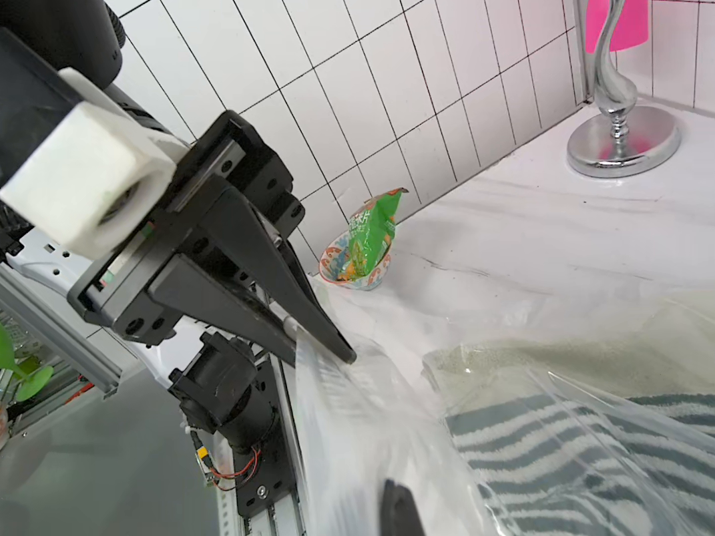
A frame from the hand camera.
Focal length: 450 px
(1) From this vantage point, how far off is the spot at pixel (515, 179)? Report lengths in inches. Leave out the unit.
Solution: 29.5
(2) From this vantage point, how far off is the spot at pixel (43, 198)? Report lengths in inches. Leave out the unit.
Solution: 4.4
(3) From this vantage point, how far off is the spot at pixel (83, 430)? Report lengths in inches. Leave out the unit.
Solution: 29.1
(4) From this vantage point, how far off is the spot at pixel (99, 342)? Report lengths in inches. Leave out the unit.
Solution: 29.5
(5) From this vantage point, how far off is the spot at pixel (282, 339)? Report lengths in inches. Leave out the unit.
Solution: 7.5
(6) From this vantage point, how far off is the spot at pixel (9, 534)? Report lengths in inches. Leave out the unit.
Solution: 25.3
